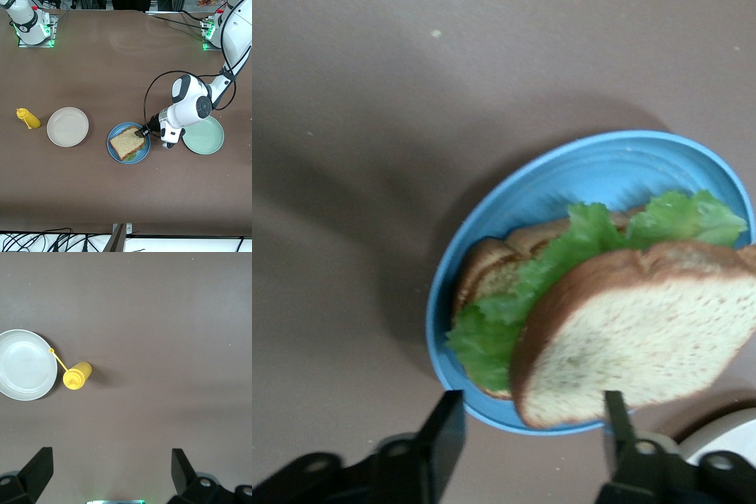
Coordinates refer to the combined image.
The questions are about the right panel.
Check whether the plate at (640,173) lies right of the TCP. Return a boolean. True
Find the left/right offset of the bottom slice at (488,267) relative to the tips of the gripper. Left 0.9 in
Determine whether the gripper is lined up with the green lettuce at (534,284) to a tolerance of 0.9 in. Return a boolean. False
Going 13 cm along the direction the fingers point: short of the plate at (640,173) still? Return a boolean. False
